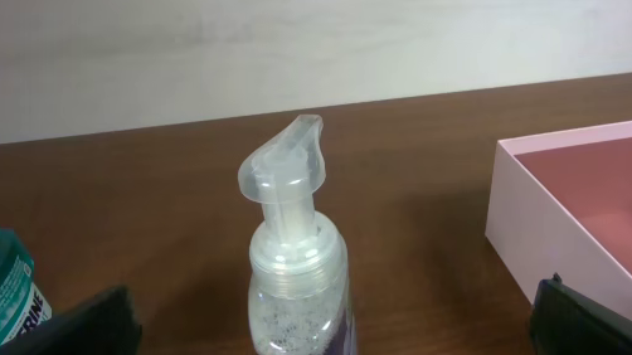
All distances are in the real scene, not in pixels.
**What's the straight distance from the spot at pixel 53,5 over to the spot at pixel 169,306?**
45.7 cm

**How far into the scene is the spot at pixel 53,5, counting from the camera?**
54.6 cm

**What is the distance between the camera and the spot at pixel 169,306?**
33.1 cm

